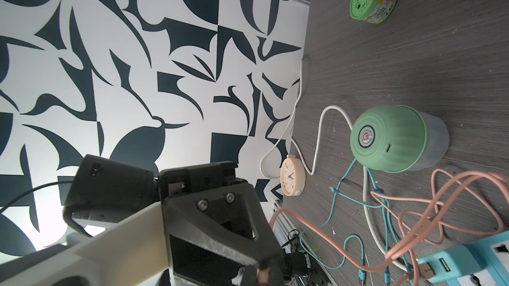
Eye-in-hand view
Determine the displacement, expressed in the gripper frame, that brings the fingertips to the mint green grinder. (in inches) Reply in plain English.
Should be 5.9 in to the right, 0.3 in up and 6.5 in forward.
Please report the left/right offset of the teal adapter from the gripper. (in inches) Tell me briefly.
Probably 7.2 in to the right.
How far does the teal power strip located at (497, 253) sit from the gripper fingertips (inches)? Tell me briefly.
Something like 10.2 in.
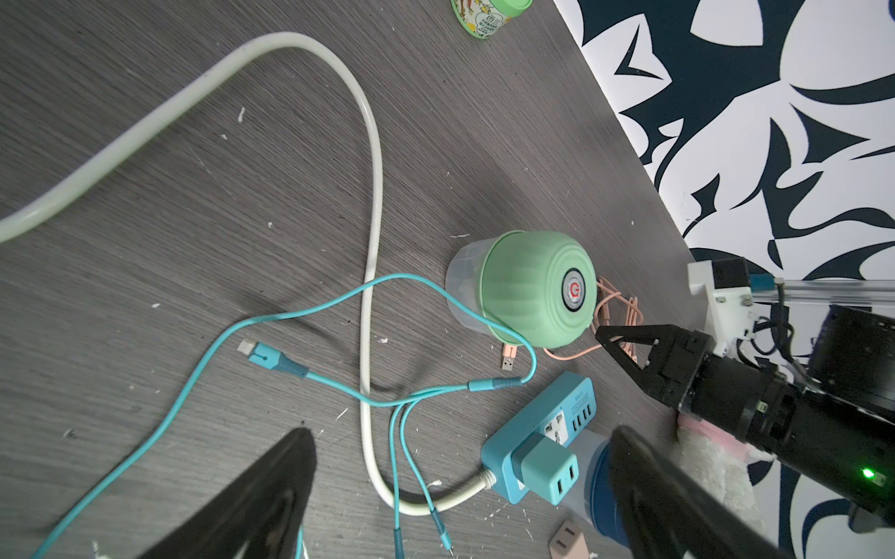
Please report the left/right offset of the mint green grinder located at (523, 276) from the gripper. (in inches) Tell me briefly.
Probably 1.8 in to the right.
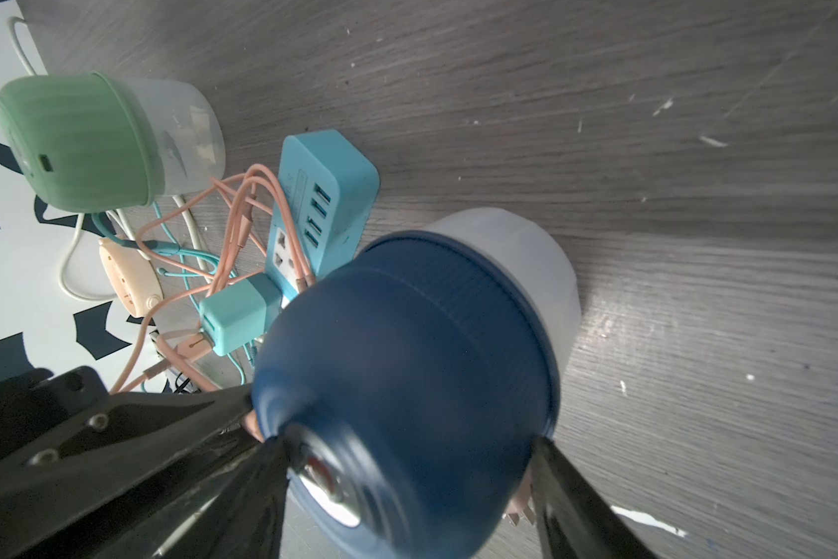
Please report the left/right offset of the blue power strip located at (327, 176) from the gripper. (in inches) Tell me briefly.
Probably 2.1 in to the left.
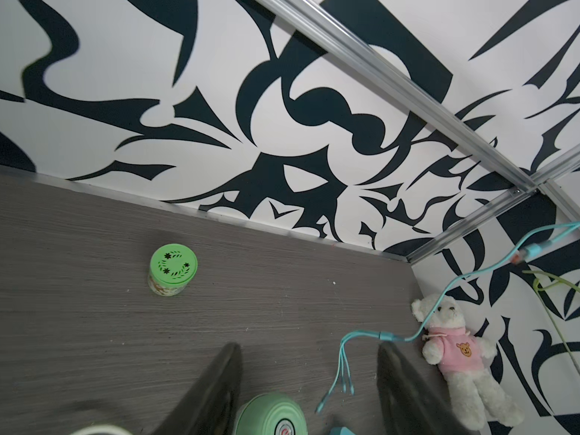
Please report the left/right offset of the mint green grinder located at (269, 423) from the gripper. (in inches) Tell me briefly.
Probably 1.7 in to the left.
